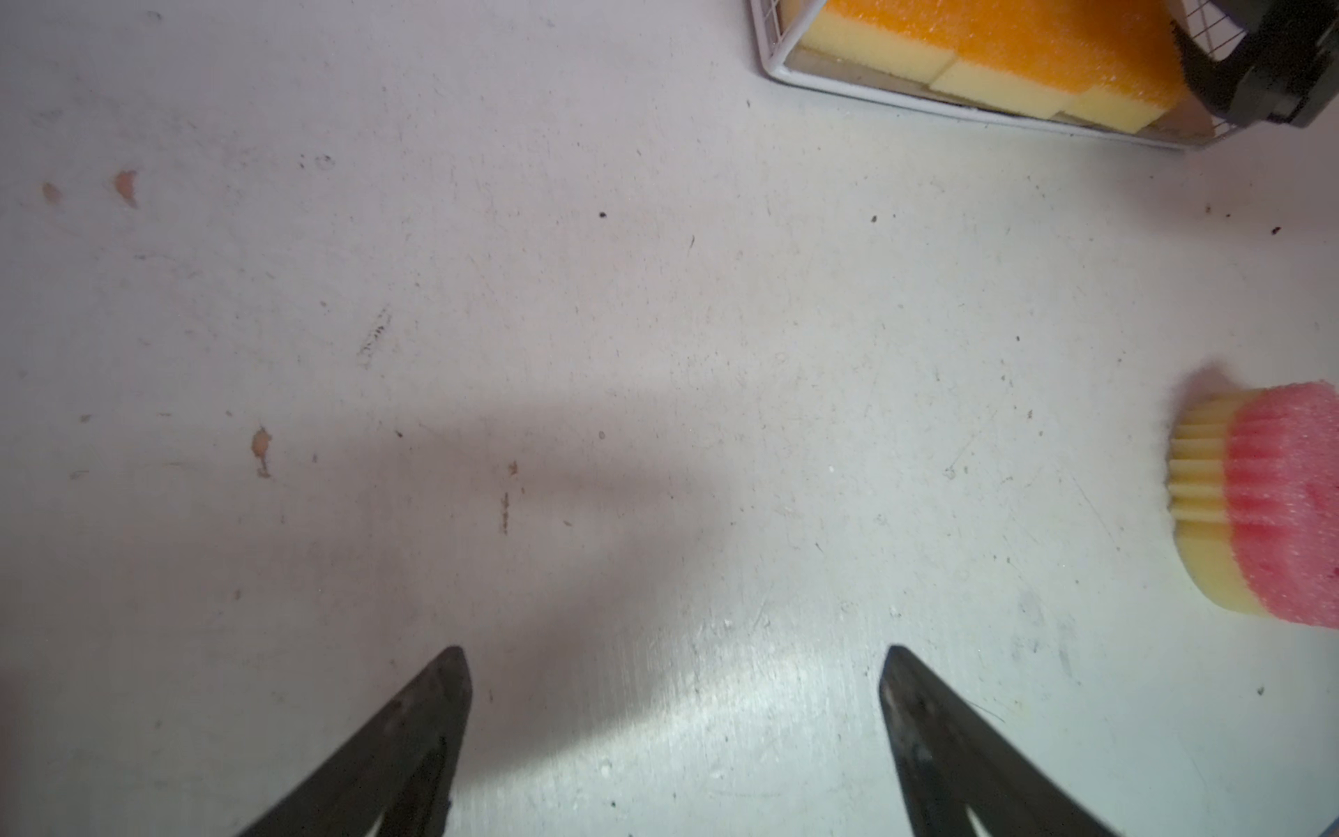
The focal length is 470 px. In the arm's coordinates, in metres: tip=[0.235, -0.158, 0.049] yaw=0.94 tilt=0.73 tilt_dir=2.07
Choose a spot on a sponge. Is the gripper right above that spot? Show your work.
Sponge: at (899, 36)
Going straight down, the gripper lands at: (617, 630)
Gap right in the image ~ 0.089 m
Gap up in the image ~ 0.182 m
Image right, in the arm's axes = (cos(yaw), sin(yaw)) = (cos(0.94), sin(0.94)) = (0.590, 0.808)
Image up, in the arm's axes = (-sin(yaw), cos(yaw)) = (-0.808, 0.590)
Move = gap right * image right + gap up * image up = 0.089 * (0.590, 0.808) + 0.182 * (-0.808, 0.590) = (-0.095, 0.179) m
Target = tip + move = (0.235, -0.158) + (-0.095, 0.179) = (0.140, 0.021) m
Length of the move = sqrt((-0.095)**2 + 0.179**2) = 0.203 m
Lined up (within 0.02 m)? 0.203 >= 0.02, so no
